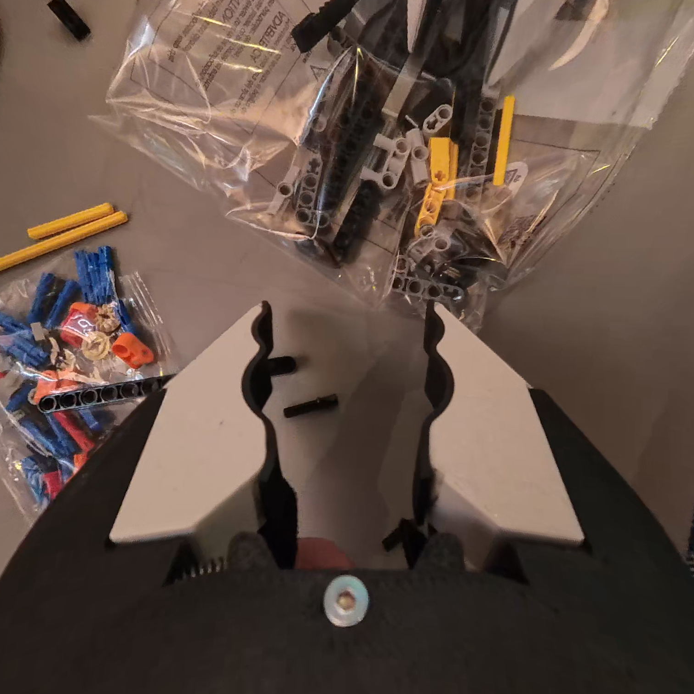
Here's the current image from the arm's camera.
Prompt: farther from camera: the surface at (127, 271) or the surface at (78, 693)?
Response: The surface at (127, 271).

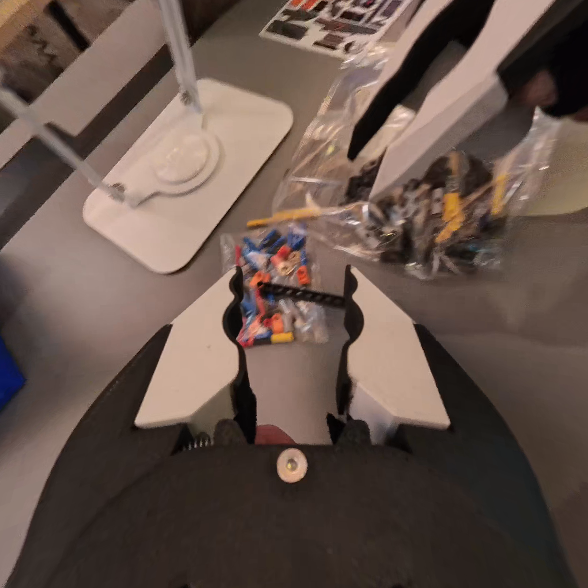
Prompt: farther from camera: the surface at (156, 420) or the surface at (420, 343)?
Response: The surface at (420, 343).

